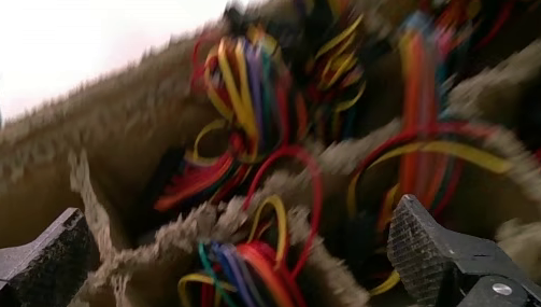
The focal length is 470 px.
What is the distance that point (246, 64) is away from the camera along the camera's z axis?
20.8cm

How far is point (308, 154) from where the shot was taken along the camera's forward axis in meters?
0.226

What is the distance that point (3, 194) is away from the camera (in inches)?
9.56

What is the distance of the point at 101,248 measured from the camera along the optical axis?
0.684 ft

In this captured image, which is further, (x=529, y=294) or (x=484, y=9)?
(x=484, y=9)

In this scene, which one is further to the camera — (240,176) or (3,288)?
(240,176)

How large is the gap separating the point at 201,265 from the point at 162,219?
0.172 ft

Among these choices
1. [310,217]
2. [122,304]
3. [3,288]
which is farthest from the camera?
[310,217]

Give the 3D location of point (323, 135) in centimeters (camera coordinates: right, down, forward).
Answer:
(2.9, -1.0, 28.1)

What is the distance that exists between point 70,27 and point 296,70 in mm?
548

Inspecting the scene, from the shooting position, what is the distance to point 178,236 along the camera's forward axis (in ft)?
0.709

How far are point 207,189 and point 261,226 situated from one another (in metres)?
0.042

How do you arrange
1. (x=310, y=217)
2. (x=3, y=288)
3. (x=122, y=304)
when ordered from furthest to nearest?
1. (x=310, y=217)
2. (x=122, y=304)
3. (x=3, y=288)

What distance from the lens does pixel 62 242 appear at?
0.382 feet

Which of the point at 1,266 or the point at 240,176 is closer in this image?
the point at 1,266

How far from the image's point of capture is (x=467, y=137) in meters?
0.223

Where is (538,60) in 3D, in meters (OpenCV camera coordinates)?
(0.133, -0.046, 0.259)

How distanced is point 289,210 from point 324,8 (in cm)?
10.6

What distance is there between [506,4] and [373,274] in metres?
0.163

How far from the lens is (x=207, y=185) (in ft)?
0.841

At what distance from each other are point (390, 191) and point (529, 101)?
0.271 feet

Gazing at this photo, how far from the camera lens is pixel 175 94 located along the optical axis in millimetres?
262

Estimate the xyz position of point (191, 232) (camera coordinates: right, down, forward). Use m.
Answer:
(-0.038, 0.037, 0.218)
